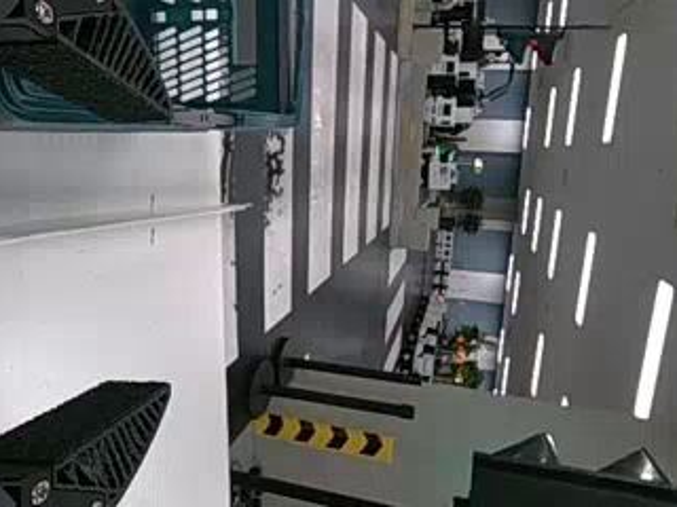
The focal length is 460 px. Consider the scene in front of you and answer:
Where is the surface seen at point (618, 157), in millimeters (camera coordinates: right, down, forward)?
(3222, -1108, 5200)

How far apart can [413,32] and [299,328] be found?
15.332 ft

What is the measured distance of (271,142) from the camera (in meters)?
2.511

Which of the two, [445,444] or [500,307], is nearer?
[445,444]

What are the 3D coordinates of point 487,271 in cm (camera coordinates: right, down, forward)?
(453.1, 54.8, 1389.2)

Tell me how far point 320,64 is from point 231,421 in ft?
7.742

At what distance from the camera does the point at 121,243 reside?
442mm

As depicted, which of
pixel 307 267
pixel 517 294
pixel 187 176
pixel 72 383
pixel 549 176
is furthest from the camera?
pixel 517 294

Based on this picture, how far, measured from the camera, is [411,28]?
5972mm

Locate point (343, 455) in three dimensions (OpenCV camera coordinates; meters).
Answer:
(0.030, 1.113, 2.522)

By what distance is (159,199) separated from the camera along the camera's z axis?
505 mm

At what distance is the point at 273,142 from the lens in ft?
8.370

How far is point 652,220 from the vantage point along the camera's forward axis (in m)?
4.094

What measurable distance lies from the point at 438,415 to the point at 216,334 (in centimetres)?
245.8

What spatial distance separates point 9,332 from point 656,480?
193.1cm

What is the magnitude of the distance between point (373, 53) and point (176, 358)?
4592 millimetres

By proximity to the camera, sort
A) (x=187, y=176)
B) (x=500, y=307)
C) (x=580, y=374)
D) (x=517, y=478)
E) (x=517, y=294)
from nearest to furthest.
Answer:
1. (x=187, y=176)
2. (x=517, y=478)
3. (x=580, y=374)
4. (x=517, y=294)
5. (x=500, y=307)

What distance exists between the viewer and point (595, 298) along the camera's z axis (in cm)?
556.1

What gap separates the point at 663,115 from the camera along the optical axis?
13.399 feet

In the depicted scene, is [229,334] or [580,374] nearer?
[229,334]

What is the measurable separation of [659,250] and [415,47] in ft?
13.157

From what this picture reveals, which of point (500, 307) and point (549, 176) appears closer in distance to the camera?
point (549, 176)

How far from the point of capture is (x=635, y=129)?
472.9 cm
